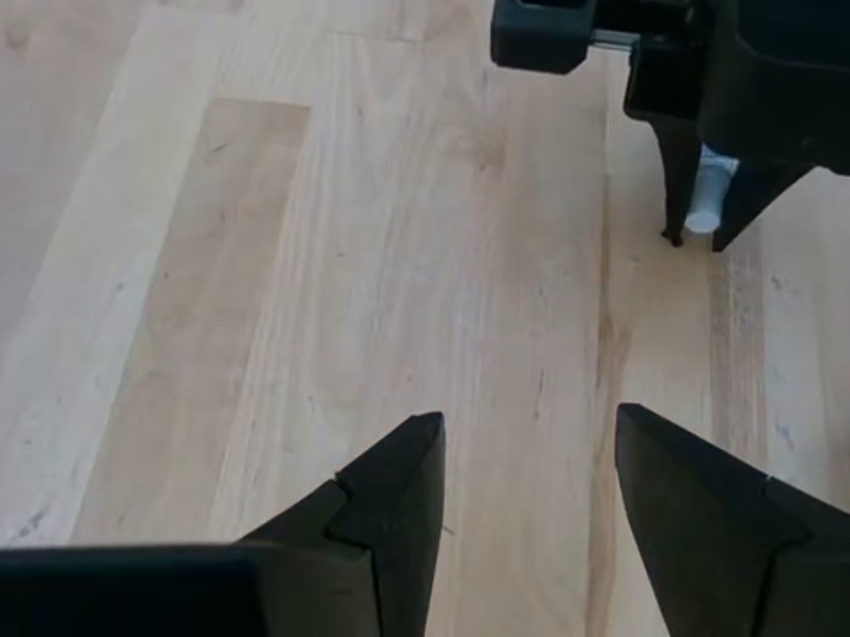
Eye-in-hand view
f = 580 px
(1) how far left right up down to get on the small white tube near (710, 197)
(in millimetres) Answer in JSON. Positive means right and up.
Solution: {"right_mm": 86, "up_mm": 25}
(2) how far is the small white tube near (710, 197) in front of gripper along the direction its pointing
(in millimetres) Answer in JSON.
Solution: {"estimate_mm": 140}
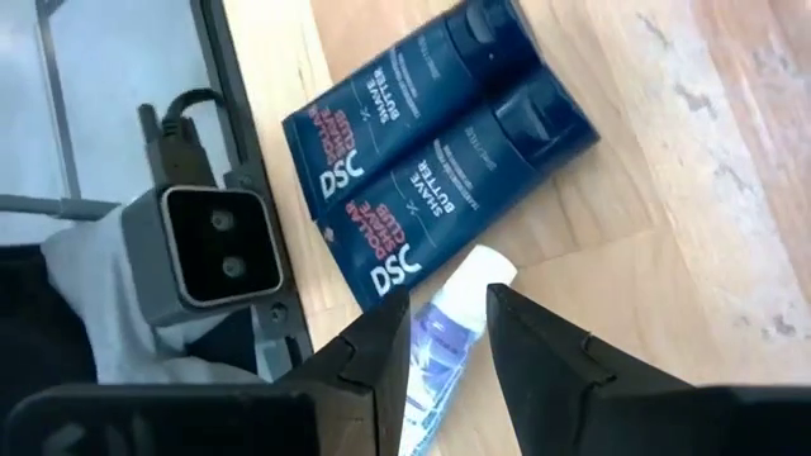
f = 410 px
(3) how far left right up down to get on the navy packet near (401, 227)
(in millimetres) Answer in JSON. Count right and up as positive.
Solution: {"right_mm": -13, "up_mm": 8}
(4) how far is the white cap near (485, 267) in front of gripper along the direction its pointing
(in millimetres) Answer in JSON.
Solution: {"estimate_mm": 20}
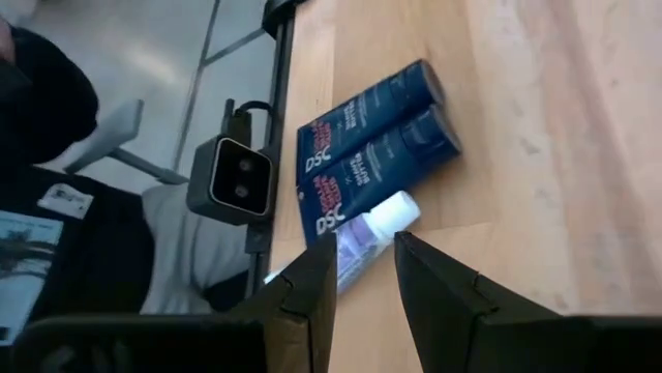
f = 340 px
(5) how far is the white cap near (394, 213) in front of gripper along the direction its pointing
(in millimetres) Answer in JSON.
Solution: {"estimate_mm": 46}
